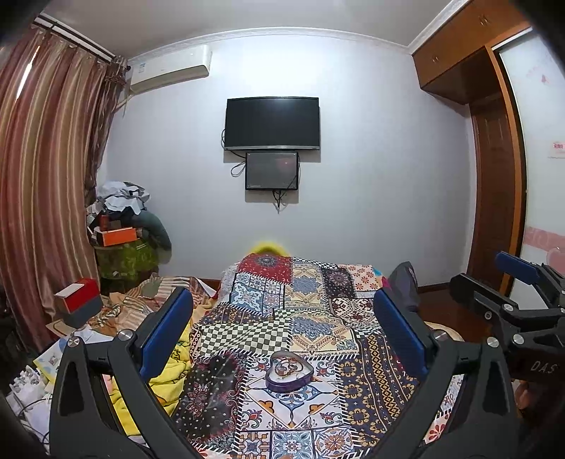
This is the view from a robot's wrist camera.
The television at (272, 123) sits 1.52 m from the camera.
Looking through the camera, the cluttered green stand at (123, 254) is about 1.28 m away.
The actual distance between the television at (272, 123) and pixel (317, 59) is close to 0.79 m.
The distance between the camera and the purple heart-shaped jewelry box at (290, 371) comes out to 0.38 m.
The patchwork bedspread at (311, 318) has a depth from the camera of 0.63 m.
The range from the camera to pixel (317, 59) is 1.48 m.
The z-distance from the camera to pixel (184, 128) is 1.59 m.
